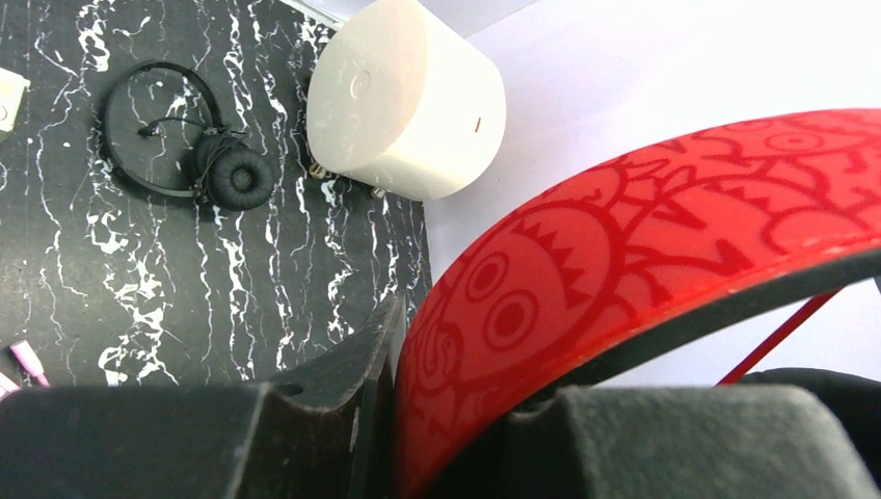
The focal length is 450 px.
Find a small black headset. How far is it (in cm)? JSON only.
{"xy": [228, 172], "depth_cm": 48.5}
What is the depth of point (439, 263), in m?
0.88
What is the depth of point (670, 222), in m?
0.06
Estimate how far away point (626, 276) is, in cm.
5.9
